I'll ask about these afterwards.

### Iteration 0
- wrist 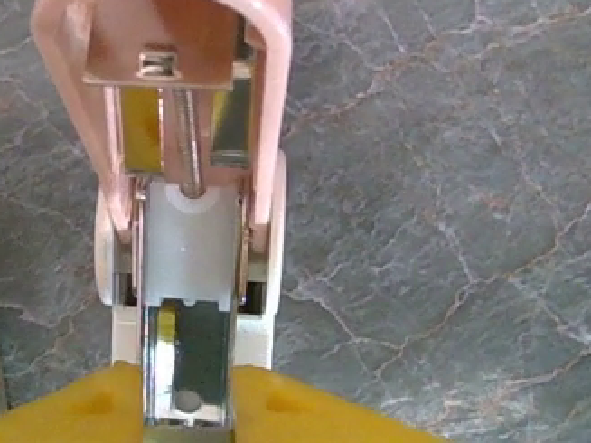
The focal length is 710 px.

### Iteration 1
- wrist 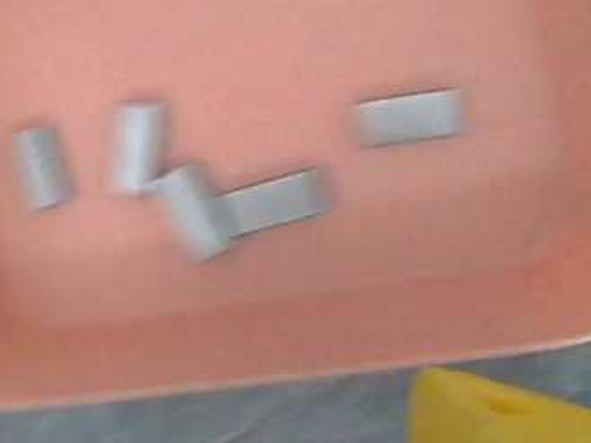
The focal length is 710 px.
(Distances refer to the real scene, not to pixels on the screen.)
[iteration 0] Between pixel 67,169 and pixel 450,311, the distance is 7.2 cm.
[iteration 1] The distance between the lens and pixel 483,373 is 20.8 cm.
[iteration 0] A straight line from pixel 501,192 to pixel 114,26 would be 8.7 cm long.
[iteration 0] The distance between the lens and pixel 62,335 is 12.8 cm.
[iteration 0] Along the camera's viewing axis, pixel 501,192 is 12.7 cm out.
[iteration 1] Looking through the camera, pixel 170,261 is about 21.1 cm away.
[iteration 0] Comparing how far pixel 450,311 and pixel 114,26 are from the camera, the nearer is pixel 114,26.
